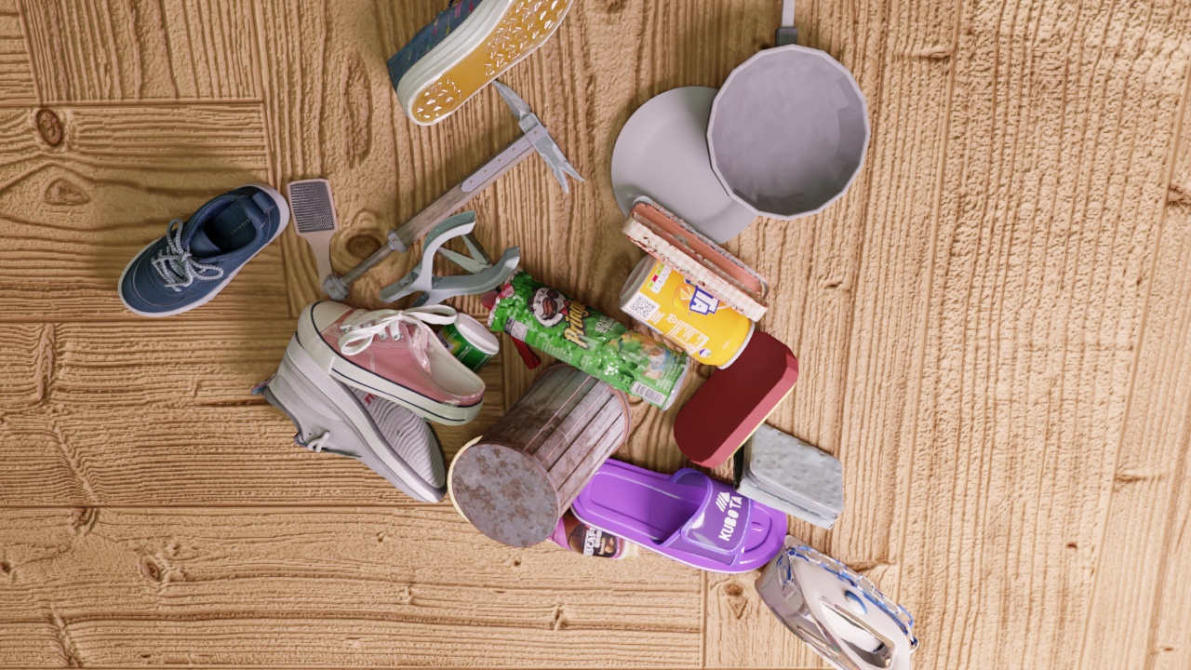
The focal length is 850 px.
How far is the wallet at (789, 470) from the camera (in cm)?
101.4
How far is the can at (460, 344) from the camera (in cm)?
99.6
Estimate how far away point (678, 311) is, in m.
0.922
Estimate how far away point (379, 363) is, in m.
0.881
